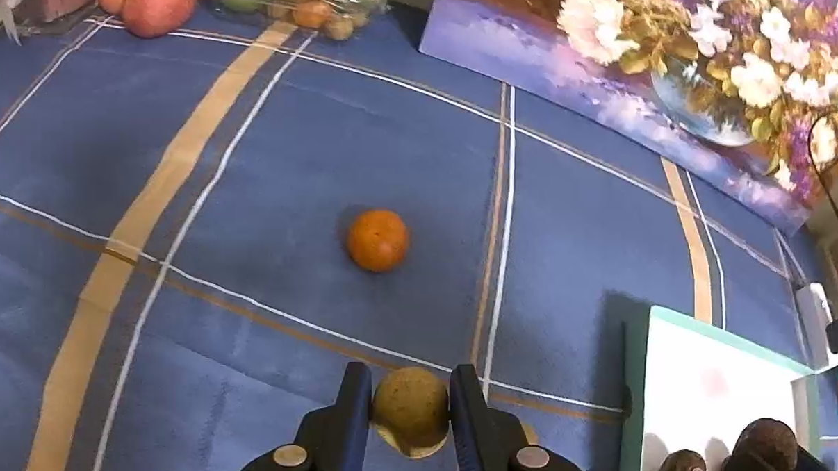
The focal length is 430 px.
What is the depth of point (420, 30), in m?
0.41
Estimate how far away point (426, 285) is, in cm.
26.0
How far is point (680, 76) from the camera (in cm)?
34.0
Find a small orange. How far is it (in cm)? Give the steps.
Pixel: (376, 242)
Edge pixels: (346, 240), (408, 240)
Apparent size = 408 − 346 = 62 px
True size ≈ 3.6 cm
Distance = focal length × true size ÷ apparent size = 430 × 3.6 ÷ 62 = 25.0 cm
